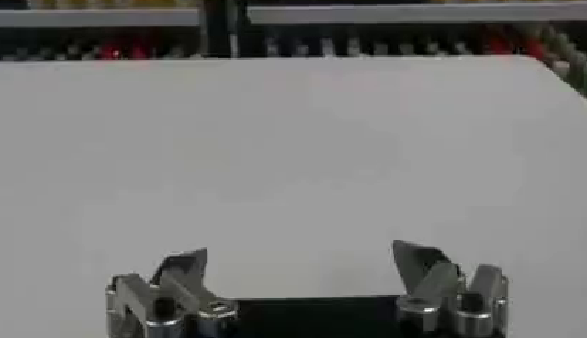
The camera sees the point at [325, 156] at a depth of 43 centimeters.
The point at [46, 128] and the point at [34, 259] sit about 20 centimeters from each other.
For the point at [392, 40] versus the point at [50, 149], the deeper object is the point at [392, 40].
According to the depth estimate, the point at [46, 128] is 48 centimeters from the camera.
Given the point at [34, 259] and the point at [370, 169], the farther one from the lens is the point at [370, 169].
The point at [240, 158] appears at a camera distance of 44 centimeters.
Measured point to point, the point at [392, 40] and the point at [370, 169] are 94 centimeters apart.
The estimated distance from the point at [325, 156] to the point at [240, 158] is 8 centimeters.
